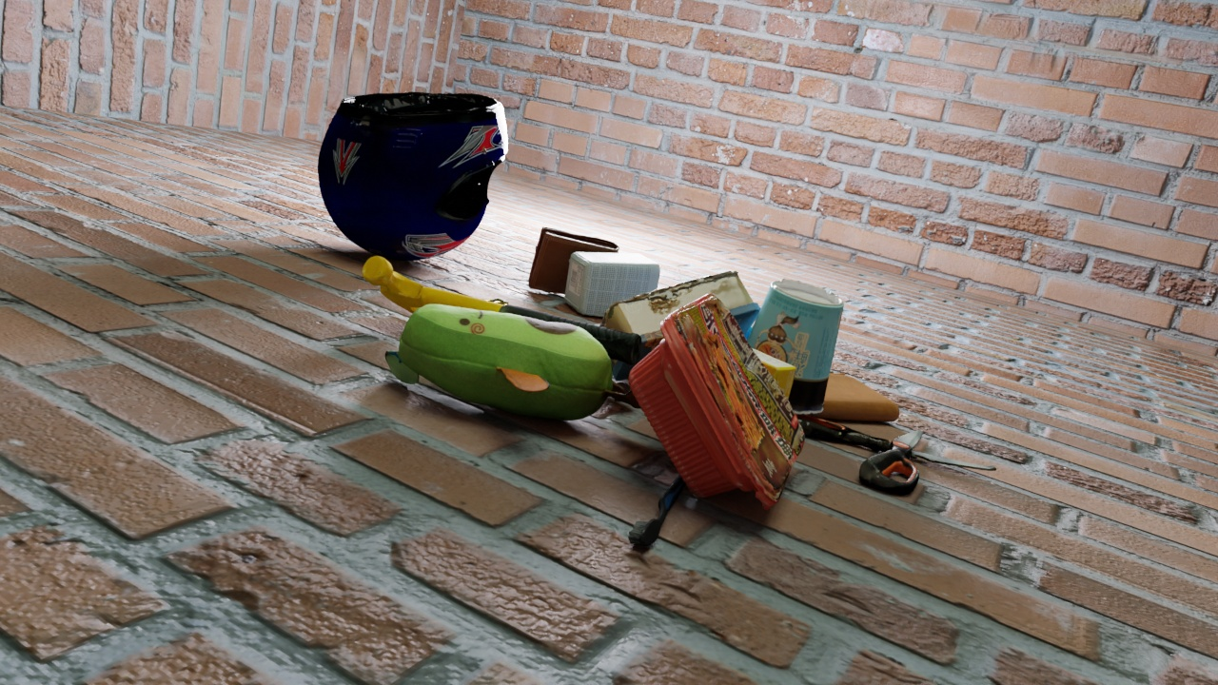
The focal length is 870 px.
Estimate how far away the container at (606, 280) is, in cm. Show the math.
Edge pixels: (566, 284), (658, 284)
Real span across the view ≈ 13.4 cm
Apparent span = 658 − 566 = 92 px
Depth = focal length × real span ÷ apparent span = 870 × 13.4 ÷ 92 = 126.7 cm
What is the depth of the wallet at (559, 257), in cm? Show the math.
Edge pixels: (540, 233), (618, 250)
Real span across the view ≈ 12.2 cm
Apparent span = √((618 − 540)² + (250 − 233)²) = 80 px
Depth = focal length × real span ÷ apparent span = 870 × 12.2 ÷ 80 = 132.7 cm
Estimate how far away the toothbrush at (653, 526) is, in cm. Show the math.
Edge pixels: (681, 477), (633, 550)
Real span across the view ≈ 6.6 cm
Apparent span = √((681 − 633)² + (550 − 477)²) = 87 px
Depth = focal length × real span ÷ apparent span = 870 × 6.6 ÷ 87 = 66.0 cm
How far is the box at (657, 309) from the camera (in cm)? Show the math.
Edge pixels: (614, 364), (758, 313)
Real span across the view ≈ 16.8 cm
Apparent span = √((758 − 614)² + (364 − 313)²) = 153 px
Depth = focal length × real span ÷ apparent span = 870 × 16.8 ÷ 153 = 95.5 cm
